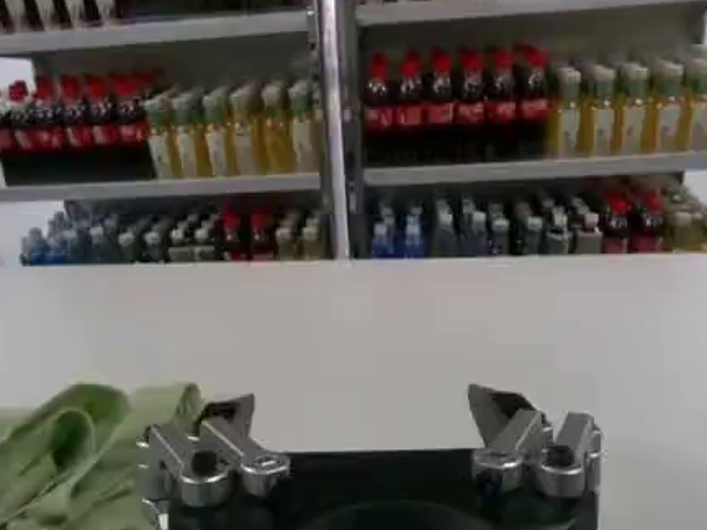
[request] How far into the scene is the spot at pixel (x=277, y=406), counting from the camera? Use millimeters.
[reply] 414 millimeters
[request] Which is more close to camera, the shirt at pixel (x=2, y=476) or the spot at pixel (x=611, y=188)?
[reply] The shirt at pixel (x=2, y=476)
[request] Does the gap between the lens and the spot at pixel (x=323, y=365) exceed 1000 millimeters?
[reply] Nope
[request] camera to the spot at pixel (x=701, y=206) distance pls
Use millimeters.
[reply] 1358 millimeters
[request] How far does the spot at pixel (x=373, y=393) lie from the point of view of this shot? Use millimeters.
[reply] 422 millimeters
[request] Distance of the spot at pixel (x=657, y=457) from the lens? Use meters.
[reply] 0.341 meters
